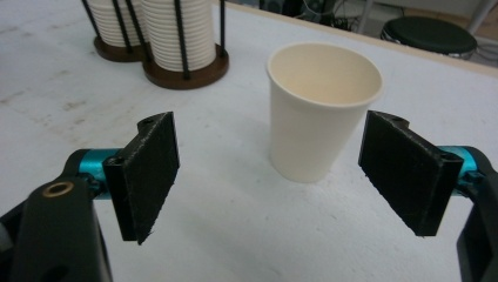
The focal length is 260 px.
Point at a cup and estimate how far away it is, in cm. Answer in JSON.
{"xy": [320, 125], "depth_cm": 15.1}
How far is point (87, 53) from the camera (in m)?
0.346
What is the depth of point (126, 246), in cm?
17.0
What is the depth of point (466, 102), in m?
0.289
